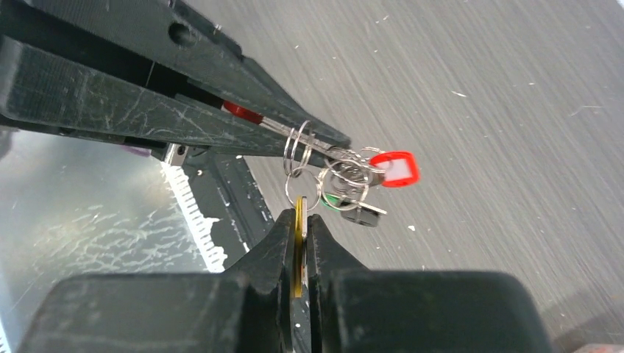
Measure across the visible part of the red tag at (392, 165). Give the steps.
Actual size: about 1.9 cm
Edges: (389, 151), (399, 187)
Size in the image = sqrt((399 - 389)^2 + (187 - 151)^2) = 37 px
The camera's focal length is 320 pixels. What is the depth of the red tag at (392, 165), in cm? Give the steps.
Distance = focal length * actual size / size in the image = 320 * 1.9 / 37 = 16.4 cm
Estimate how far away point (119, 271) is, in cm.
51.3
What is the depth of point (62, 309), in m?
0.03
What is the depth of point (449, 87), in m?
0.54
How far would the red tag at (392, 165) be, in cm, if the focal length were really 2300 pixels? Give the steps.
Distance = focal length * actual size / size in the image = 2300 * 1.9 / 37 = 118.1 cm
